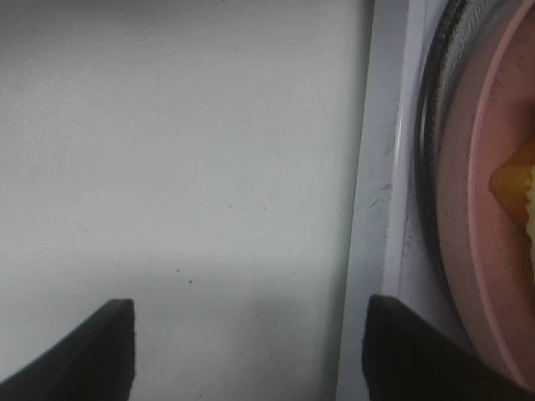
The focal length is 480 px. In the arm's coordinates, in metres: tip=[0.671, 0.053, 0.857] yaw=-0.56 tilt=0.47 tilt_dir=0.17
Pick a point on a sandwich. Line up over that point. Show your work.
Sandwich: at (533, 192)
Going straight down, the gripper lands at: (163, 265)
Offset right in the image ≈ 0.118 m
Offset up in the image ≈ 0.034 m
Image right, in the arm's axes = (cos(yaw), sin(yaw)) = (cos(-0.56), sin(-0.56)) = (0.847, -0.531)
Image up, in the arm's axes = (-sin(yaw), cos(yaw)) = (0.531, 0.847)
Move = offset right × image right + offset up × image up = 0.118 × (0.847, -0.531) + 0.034 × (0.531, 0.847) = (0.118, -0.034) m
Goal = tip + move = (0.671, 0.053) + (0.118, -0.034) = (0.789, 0.019) m
Length of the move = √(0.118² + (-0.034)²) = 0.123 m
Lined up to begin with (within 0.02 m)? 0.123 ≥ 0.02, so no
